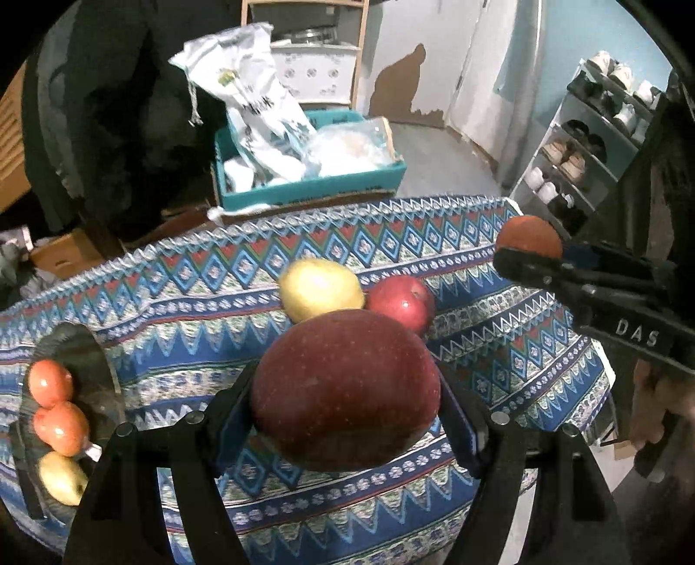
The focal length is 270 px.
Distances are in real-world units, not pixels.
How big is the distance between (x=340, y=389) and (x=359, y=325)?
0.024m

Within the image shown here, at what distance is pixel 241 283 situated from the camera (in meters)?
0.274

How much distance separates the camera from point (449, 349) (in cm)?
28.4

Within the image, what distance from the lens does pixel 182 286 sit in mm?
246

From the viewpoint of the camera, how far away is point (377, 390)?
77 mm

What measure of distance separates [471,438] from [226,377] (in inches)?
8.56

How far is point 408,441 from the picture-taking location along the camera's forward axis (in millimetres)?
82

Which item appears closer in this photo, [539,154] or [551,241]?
[551,241]

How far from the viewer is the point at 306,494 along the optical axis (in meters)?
0.179

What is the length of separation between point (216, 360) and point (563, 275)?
0.269 meters

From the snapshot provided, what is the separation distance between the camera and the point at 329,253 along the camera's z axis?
31.1cm

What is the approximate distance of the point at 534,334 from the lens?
30.3 cm

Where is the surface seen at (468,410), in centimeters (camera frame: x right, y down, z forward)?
(4.1, 3.9, 7.6)

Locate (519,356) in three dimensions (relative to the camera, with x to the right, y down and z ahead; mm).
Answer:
(225, 82, 285)

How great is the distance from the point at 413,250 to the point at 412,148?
3.956ft

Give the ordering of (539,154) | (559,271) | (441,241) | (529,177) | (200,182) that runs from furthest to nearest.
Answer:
(529,177)
(539,154)
(200,182)
(441,241)
(559,271)

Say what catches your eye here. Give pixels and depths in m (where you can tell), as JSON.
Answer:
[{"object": "dark red apple", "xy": [345, 391], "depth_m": 0.077}, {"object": "orange-red fruit", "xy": [527, 234], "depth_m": 0.128}, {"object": "yellow pear", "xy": [319, 288], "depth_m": 0.225}, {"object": "patterned worktop", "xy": [195, 304], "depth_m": 0.245}, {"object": "dark tray", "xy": [93, 360]}]

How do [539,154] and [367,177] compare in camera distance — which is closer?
[367,177]
